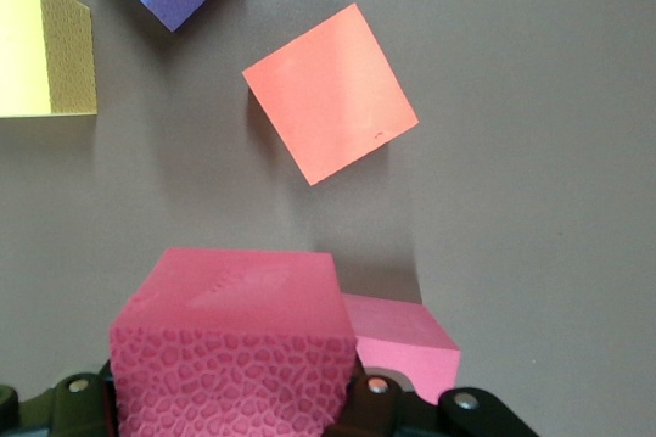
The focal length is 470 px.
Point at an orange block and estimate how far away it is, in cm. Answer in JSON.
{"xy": [332, 99], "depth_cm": 21.6}
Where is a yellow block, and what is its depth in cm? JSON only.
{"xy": [3, 48], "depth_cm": 21.3}
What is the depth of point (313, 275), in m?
0.147
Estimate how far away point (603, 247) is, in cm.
28.6
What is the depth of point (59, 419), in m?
0.098
